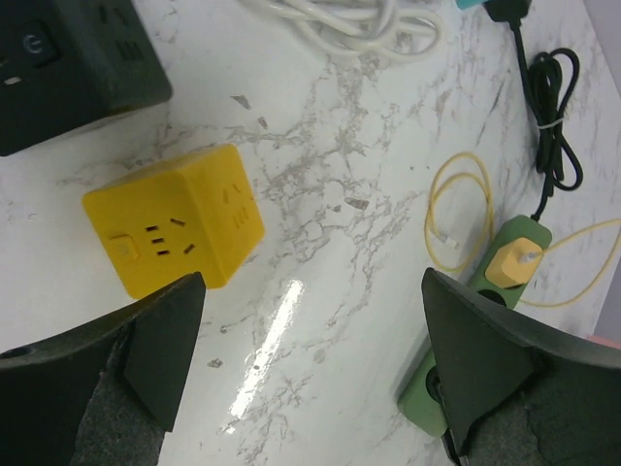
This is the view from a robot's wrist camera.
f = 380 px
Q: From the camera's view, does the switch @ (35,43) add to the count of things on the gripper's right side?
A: No
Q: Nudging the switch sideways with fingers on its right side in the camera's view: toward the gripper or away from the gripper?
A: Away from the gripper
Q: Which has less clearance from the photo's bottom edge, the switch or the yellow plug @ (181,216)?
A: The yellow plug
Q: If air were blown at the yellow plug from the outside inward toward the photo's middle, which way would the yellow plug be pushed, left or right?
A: Right
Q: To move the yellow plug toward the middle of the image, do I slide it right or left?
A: Right
